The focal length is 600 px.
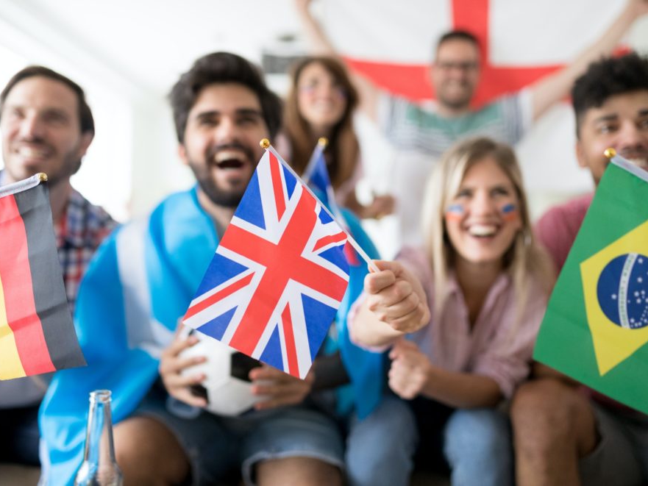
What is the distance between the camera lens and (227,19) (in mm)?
4724

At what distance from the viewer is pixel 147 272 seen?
137cm

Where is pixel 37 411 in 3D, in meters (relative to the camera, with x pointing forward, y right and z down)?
(1.51, -0.72, 0.43)

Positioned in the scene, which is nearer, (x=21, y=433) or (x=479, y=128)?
(x=21, y=433)

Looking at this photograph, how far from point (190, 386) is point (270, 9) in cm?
390

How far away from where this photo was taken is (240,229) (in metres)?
0.93

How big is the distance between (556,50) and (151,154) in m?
4.92

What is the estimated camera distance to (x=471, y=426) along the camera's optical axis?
1.25 m

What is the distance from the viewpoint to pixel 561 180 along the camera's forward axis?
9.33 ft

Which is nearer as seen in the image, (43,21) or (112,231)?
(112,231)

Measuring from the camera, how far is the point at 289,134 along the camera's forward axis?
215 cm

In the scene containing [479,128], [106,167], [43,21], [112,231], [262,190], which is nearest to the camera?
[262,190]

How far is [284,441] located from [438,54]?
5.63ft

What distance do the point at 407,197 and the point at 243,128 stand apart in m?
1.12

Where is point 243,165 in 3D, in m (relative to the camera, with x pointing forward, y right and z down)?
(1.39, -0.19, -0.18)

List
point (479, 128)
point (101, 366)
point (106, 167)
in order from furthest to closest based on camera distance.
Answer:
1. point (106, 167)
2. point (479, 128)
3. point (101, 366)

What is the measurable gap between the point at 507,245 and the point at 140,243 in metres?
0.88

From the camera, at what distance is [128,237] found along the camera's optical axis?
1.41 m

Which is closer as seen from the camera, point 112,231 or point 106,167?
point 112,231

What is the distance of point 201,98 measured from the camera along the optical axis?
57.5 inches

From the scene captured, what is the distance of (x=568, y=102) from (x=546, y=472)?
2.03 metres

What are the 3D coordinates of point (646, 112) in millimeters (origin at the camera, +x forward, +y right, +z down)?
(1468, 802, -325)

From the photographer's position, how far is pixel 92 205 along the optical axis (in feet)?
5.55
